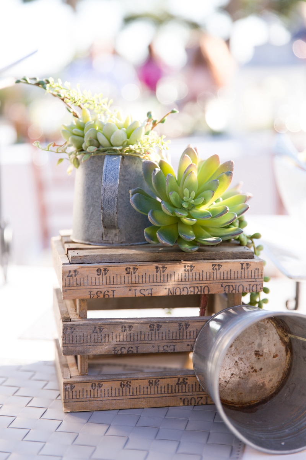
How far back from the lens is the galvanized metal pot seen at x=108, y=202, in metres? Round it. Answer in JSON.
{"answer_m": 0.58}
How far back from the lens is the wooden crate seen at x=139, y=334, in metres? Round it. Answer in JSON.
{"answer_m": 0.57}
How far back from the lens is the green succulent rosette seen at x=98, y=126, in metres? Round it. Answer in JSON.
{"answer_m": 0.60}
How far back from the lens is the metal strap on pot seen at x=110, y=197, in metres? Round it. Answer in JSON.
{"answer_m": 0.58}
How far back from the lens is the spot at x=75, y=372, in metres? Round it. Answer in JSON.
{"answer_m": 0.59}
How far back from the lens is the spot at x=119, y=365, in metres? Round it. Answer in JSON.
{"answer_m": 0.68}
